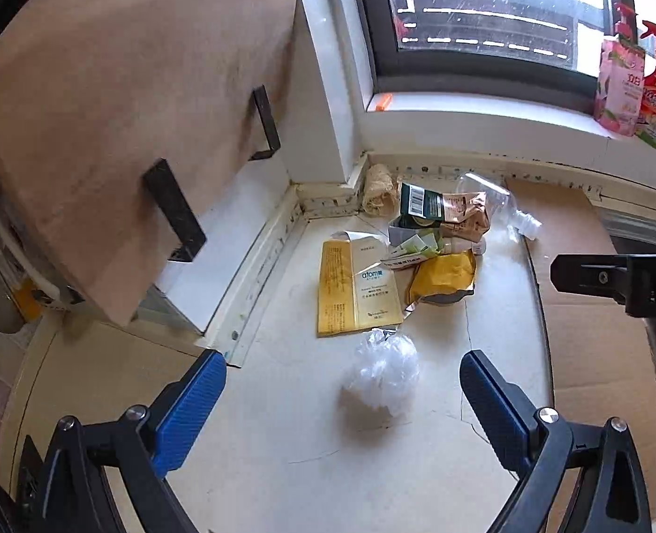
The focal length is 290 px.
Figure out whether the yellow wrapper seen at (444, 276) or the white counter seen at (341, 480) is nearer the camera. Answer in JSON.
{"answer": "white counter"}

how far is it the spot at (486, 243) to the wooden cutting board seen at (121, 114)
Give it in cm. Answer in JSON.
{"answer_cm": 37.9}

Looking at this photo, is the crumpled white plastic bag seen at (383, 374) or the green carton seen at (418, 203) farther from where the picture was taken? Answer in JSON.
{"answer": "green carton"}

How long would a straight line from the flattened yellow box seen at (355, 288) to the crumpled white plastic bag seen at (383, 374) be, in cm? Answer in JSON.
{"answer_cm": 12.6}

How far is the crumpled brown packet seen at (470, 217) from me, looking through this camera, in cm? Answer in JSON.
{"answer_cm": 28.7}

